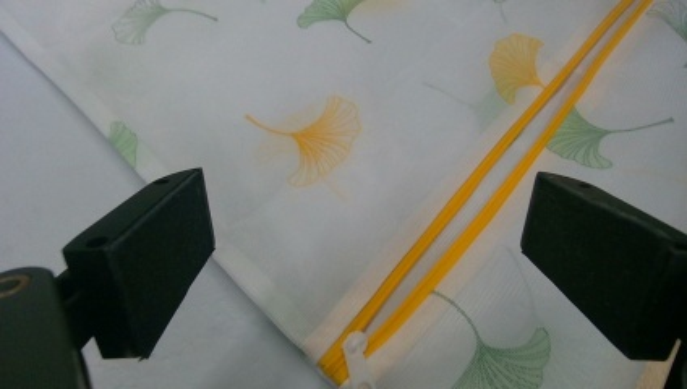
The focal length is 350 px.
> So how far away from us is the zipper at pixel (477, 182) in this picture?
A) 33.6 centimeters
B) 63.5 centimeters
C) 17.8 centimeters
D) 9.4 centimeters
C)
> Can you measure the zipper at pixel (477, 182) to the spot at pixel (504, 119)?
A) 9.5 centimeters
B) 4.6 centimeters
B)
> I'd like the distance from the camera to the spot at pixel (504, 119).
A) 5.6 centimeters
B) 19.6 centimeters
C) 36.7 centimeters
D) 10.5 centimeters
B)
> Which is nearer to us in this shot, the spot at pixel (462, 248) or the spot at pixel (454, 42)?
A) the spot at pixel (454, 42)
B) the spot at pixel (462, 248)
B)
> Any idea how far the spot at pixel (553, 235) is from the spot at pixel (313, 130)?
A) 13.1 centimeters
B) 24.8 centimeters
A)
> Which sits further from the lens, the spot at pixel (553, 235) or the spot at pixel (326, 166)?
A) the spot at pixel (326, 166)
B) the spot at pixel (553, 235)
A)
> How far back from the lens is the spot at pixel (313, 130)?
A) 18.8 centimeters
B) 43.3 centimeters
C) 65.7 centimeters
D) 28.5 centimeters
A)
